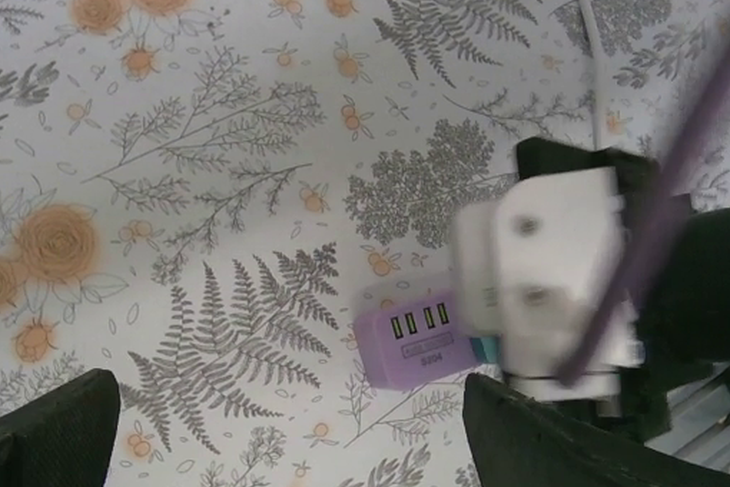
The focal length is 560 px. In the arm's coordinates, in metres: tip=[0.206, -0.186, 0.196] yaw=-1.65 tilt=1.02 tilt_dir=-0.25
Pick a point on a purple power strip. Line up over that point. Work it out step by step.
Purple power strip: at (411, 343)
Spot straight below the gripper: (209, 382)
Gap right in the image ≈ 0.115 m
Gap up in the image ≈ 0.022 m
Image right, in the arm's axes = (cos(yaw), sin(yaw)) = (cos(-1.65), sin(-1.65)) = (-0.079, -0.997)
Image up, in the arm's axes = (-sin(yaw), cos(yaw)) = (0.997, -0.079)
Move = gap right · image right + gap up · image up = 0.115 · (-0.079, -0.997) + 0.022 · (0.997, -0.079) = (0.013, -0.116) m
Goal = tip + move = (0.206, -0.186) + (0.013, -0.116) = (0.219, -0.302) m
Distance to move = √(0.013² + (-0.116)²) = 0.117 m
Already lined up (within 0.02 m)? 0.117 ≥ 0.02, so no
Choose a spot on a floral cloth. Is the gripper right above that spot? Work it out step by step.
Floral cloth: at (156, 175)
Spot straight below the gripper: (209, 382)
Gap right in the image ≈ -0.034 m
Gap up in the image ≈ 0.121 m
Image right, in the arm's axes = (cos(yaw), sin(yaw)) = (cos(-1.65), sin(-1.65)) = (-0.079, -0.997)
Image up, in the arm's axes = (-sin(yaw), cos(yaw)) = (0.997, -0.079)
Move = gap right · image right + gap up · image up = -0.034 · (-0.079, -0.997) + 0.121 · (0.997, -0.079) = (0.123, 0.024) m
Goal = tip + move = (0.206, -0.186) + (0.123, 0.024) = (0.329, -0.162) m
Distance to move = √(0.123² + 0.024²) = 0.125 m
Lined up (within 0.02 m)? 0.125 ≥ 0.02, so no
